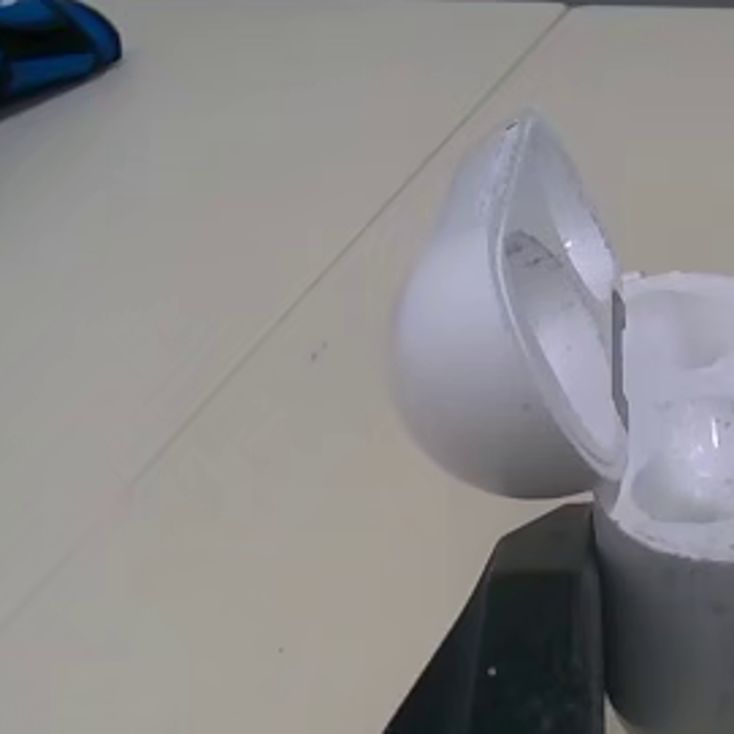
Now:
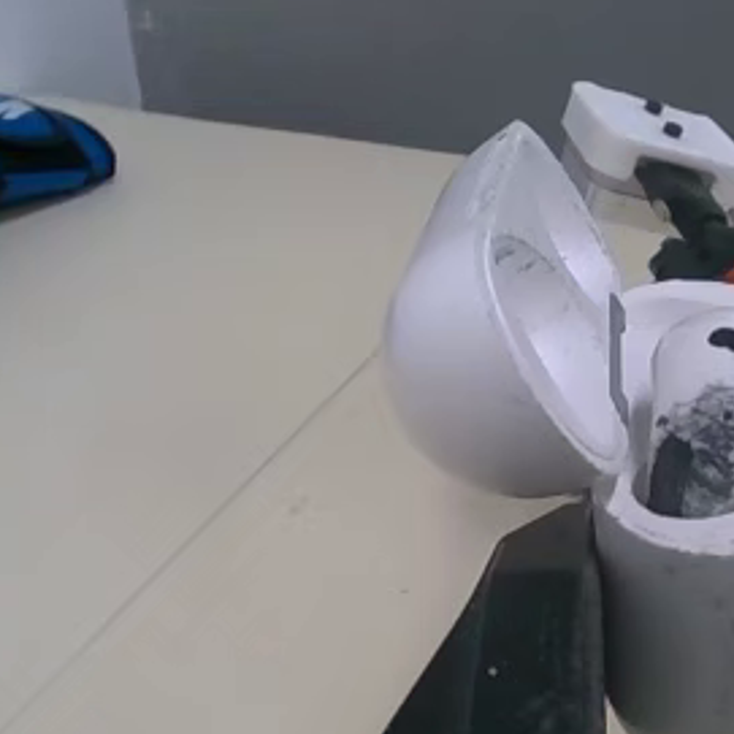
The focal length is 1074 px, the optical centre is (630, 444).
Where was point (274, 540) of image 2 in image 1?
[304, 409]
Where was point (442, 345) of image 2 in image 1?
moved
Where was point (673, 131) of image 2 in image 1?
moved
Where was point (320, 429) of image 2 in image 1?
[345, 297]
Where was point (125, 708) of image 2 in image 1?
[165, 580]
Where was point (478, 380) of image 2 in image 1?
moved
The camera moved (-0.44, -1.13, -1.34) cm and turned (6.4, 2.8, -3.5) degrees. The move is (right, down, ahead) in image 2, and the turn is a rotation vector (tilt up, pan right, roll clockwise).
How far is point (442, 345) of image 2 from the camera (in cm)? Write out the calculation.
Match in image 1: it moved, so can't triangulate
Depth by eye ≈ 8.8 cm
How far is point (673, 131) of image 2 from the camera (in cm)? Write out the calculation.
Match in image 1: it moved, so can't triangulate
Depth by eye ≈ 28.7 cm
